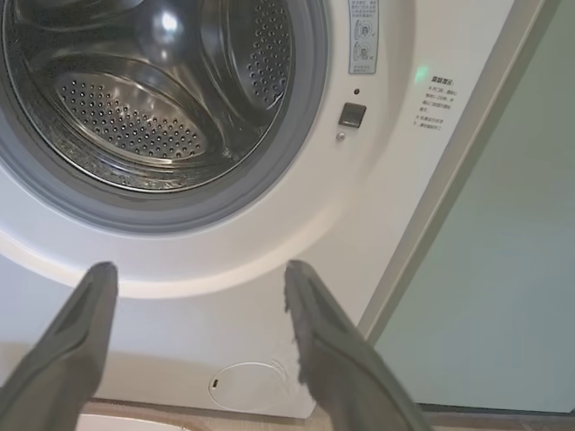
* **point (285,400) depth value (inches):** 24.9
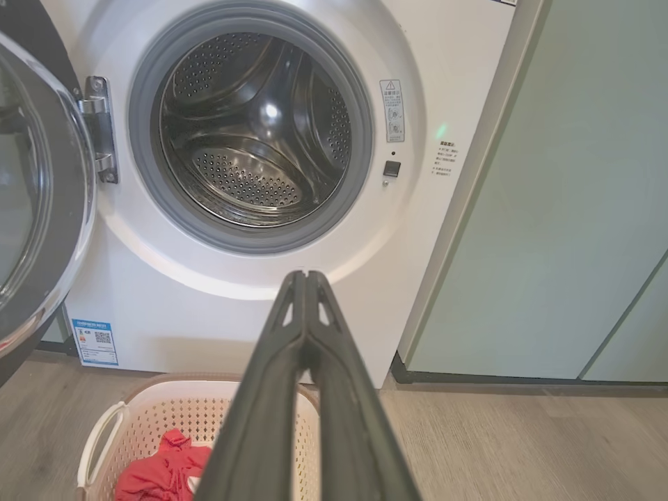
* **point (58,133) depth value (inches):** 11.8
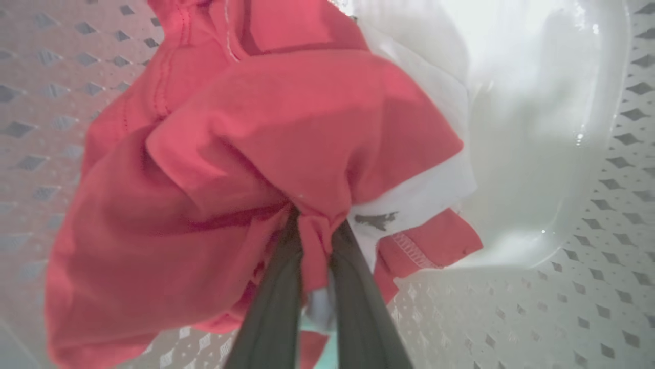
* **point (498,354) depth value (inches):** 5.5
